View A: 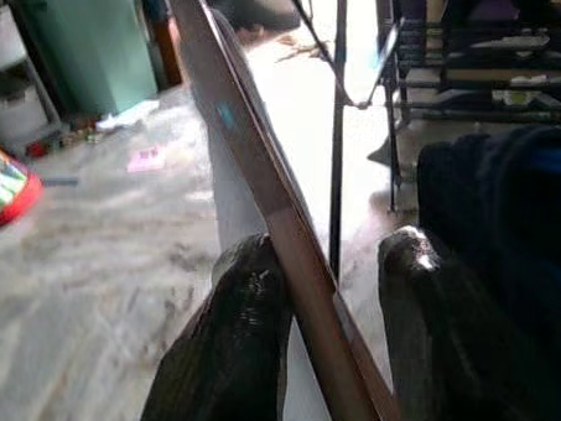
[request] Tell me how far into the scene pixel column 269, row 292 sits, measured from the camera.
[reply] 7.5 cm.
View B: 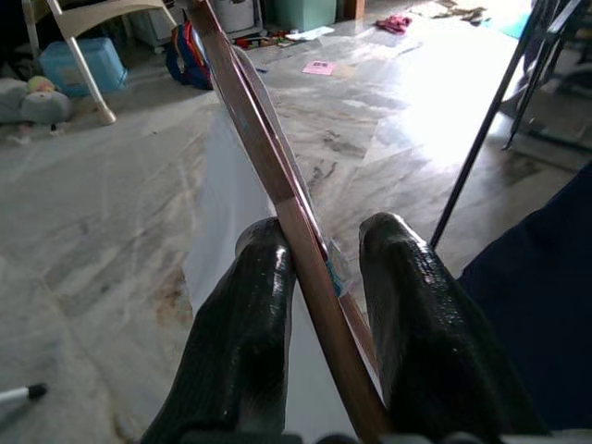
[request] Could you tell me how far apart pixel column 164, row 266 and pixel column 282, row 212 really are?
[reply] 100.1 cm.
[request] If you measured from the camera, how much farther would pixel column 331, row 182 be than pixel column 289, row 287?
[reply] 116.4 cm.
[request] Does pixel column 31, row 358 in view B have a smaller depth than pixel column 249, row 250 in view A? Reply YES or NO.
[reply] NO.
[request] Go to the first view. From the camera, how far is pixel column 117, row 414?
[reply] 99.7 cm.
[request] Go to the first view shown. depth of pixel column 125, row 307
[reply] 124.0 cm.
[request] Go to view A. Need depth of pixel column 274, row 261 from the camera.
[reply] 8.5 cm.
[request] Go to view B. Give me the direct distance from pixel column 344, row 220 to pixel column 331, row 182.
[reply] 17.4 cm.
